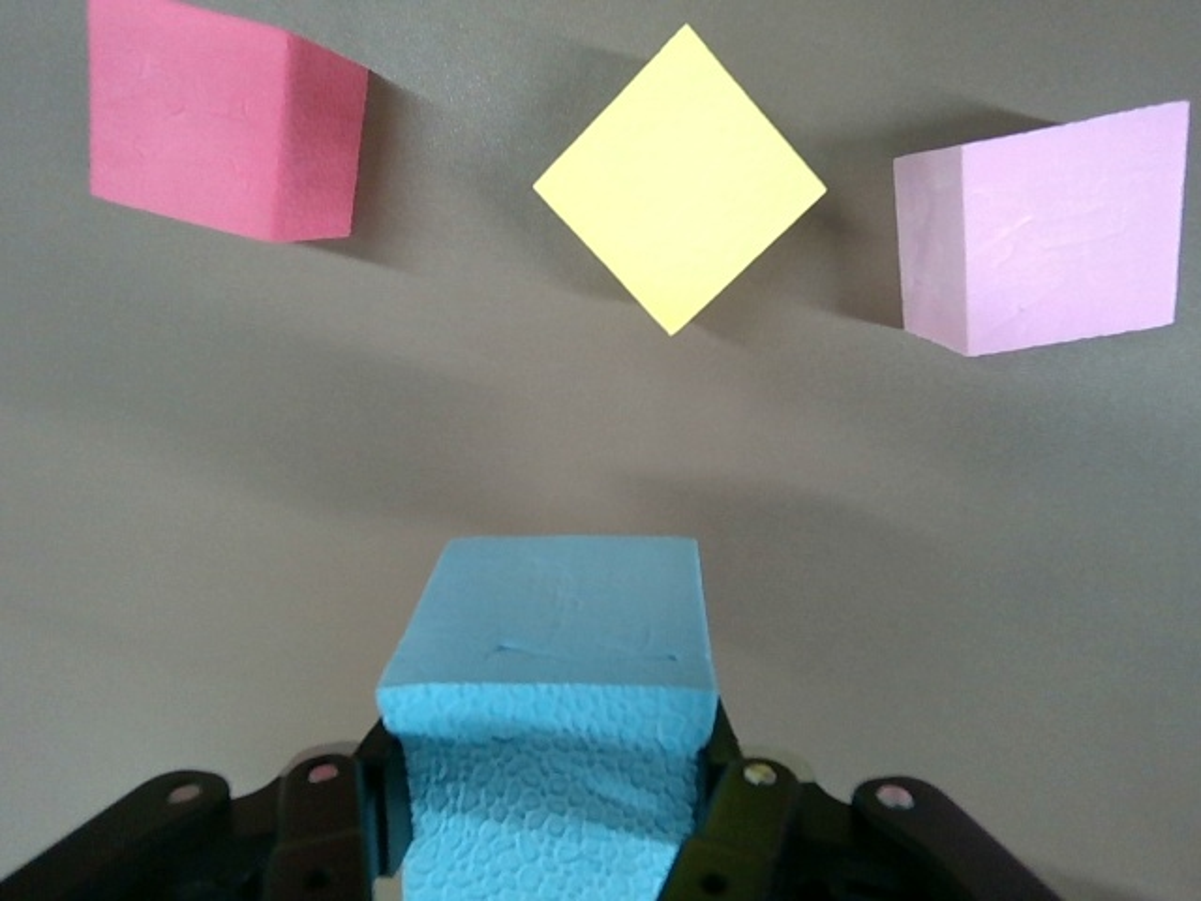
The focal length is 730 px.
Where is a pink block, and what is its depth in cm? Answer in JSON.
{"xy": [1042, 229], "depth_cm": 20.9}
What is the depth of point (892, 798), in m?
0.106
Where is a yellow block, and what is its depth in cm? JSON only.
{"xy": [680, 179], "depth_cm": 20.7}
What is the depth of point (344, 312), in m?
0.289
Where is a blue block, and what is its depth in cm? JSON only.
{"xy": [545, 734], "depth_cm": 12.5}
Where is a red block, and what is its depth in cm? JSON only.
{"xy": [226, 122], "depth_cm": 21.4}
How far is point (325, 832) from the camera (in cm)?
9.5
